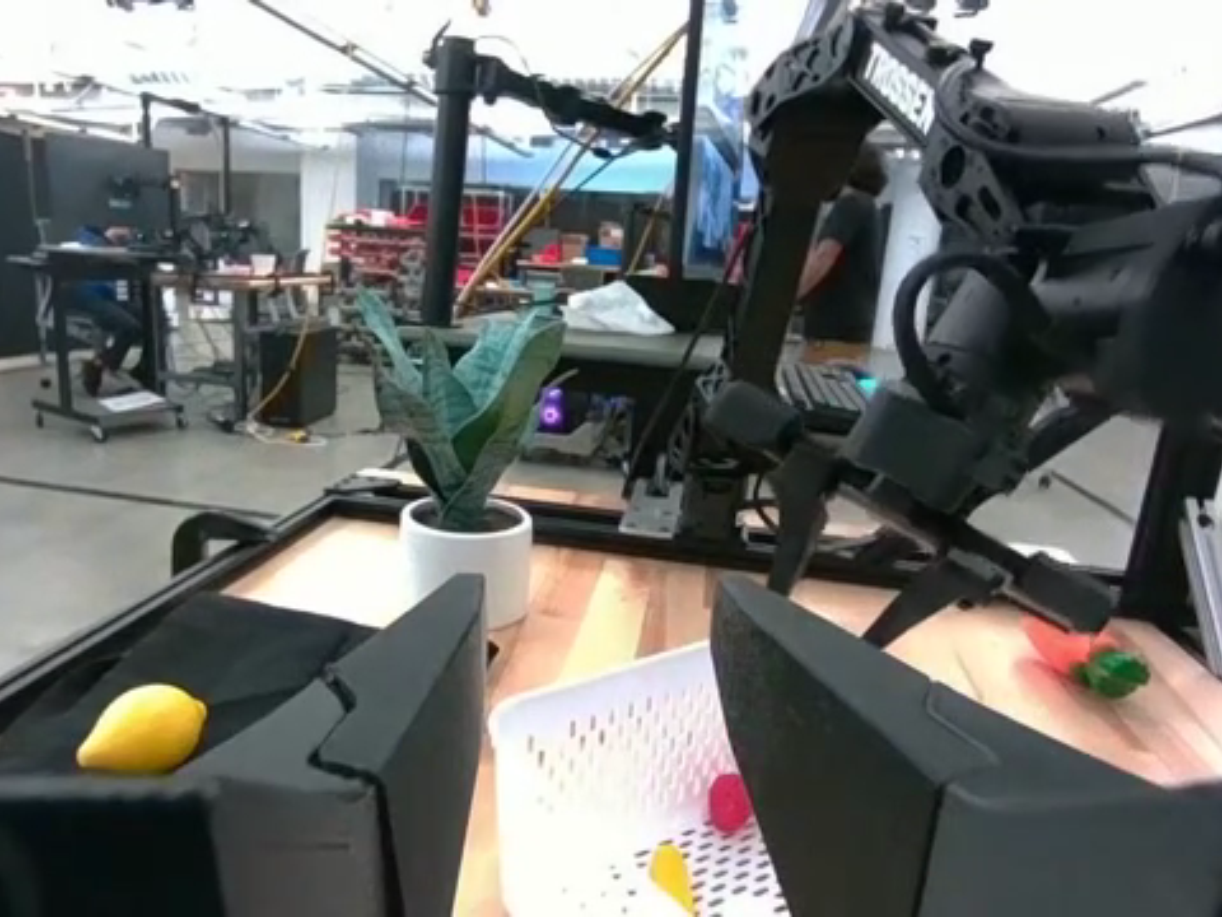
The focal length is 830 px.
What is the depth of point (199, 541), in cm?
71.2
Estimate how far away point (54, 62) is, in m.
4.975
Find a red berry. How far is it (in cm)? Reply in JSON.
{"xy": [719, 801], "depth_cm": 40.8}
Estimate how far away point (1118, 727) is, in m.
0.529
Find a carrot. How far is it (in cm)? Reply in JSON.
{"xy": [1083, 658], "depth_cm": 57.8}
